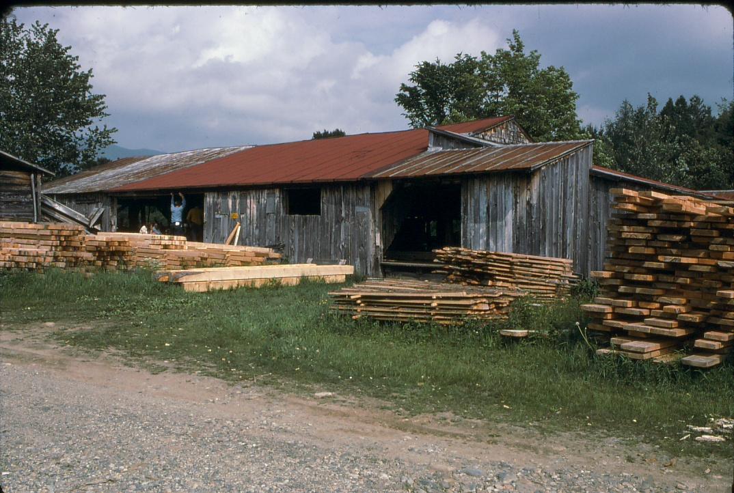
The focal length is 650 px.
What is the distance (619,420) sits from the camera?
20.6 ft

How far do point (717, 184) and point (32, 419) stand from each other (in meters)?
36.7

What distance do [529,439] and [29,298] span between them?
437 inches

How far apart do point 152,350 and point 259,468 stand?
510cm

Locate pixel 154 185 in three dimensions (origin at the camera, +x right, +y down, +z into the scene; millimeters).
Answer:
(-8420, -2427, 25953)

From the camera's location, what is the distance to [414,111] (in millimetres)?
47688

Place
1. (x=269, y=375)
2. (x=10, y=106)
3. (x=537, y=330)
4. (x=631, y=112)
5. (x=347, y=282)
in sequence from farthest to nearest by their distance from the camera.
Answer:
(x=631, y=112) > (x=10, y=106) > (x=347, y=282) > (x=537, y=330) > (x=269, y=375)

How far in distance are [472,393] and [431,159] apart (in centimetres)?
1282

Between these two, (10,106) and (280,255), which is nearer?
(280,255)

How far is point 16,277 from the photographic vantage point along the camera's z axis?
46.0 feet

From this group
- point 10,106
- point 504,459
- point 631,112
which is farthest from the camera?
point 631,112

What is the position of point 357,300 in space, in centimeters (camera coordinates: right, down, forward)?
(-17, 91, 1105)

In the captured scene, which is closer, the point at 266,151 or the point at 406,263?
the point at 406,263

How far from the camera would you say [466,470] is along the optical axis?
4.79 m

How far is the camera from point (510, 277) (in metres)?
12.6

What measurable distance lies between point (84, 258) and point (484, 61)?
3157 centimetres

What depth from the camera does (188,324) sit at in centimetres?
1093

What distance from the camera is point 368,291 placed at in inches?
439

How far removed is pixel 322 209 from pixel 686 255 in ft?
44.1

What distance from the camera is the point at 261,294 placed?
1462 cm

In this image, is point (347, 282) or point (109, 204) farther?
point (109, 204)

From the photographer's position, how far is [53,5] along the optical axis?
2020 mm

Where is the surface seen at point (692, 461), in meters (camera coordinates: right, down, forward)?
(2.59, 1.72, 5.20)
